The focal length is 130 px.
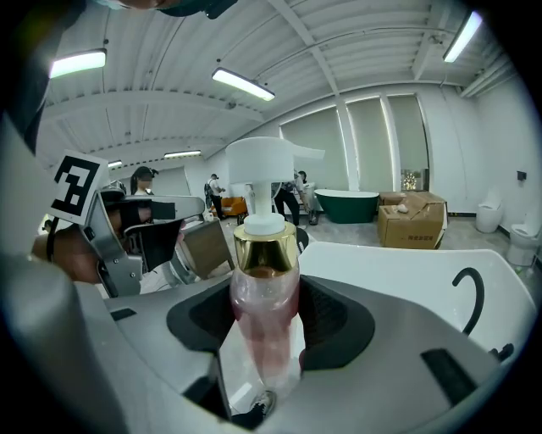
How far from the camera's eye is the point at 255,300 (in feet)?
0.23

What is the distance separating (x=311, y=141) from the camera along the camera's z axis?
2677mm

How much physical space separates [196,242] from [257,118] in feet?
9.80

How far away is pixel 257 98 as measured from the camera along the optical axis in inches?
81.63

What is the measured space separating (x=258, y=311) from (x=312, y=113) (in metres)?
3.46

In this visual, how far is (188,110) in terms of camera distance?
180.8 centimetres

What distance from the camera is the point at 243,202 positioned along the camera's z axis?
409.8 cm

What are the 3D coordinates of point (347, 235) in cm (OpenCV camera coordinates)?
(119.4, 32.9, 182.8)

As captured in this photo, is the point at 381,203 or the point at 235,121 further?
the point at 235,121

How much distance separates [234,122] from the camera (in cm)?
291.7

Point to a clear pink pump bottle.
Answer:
(264, 296)

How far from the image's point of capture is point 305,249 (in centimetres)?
84.0

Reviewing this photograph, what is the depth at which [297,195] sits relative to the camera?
2712 mm

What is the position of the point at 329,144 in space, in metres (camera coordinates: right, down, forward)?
(1.277, -1.535, 2.468)

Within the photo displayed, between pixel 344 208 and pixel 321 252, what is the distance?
5.301 ft

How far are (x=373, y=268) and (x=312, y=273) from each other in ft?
1.20

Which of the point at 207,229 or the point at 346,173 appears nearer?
the point at 207,229
